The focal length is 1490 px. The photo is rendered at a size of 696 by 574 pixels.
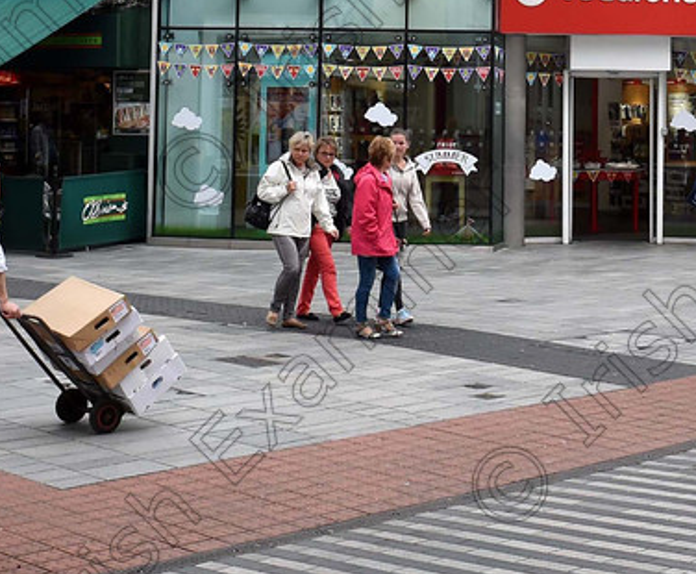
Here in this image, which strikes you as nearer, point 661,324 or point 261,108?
point 661,324

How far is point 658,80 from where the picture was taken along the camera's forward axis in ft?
77.3

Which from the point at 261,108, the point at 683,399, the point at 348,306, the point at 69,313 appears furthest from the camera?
the point at 261,108

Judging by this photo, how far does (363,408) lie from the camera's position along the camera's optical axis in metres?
10.8

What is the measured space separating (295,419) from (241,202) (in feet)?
43.8

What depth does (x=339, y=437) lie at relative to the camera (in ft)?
32.1

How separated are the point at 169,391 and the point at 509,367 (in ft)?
9.93

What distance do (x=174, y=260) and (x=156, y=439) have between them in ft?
40.0

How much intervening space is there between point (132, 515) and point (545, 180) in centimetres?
1656

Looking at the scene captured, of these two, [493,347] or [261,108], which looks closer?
[493,347]

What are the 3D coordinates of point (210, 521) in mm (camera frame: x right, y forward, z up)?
(-686, 7684, -1172)

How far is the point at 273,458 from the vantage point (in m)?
9.14

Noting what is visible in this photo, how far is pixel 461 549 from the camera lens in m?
7.13

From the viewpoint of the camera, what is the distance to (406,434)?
390 inches

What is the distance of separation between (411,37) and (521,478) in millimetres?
15226

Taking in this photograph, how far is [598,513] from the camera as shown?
307 inches

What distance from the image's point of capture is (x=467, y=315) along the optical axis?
1585cm

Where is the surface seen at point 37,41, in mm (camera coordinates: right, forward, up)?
(-4716, 23041, 3750)

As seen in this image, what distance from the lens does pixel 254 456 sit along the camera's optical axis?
30.1 feet

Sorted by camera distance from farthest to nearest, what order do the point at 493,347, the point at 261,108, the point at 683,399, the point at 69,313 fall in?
the point at 261,108 > the point at 493,347 > the point at 683,399 > the point at 69,313

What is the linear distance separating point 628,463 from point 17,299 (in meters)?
9.14

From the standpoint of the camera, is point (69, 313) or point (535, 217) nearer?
point (69, 313)

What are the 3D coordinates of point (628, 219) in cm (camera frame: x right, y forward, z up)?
(455, 2394, 109)
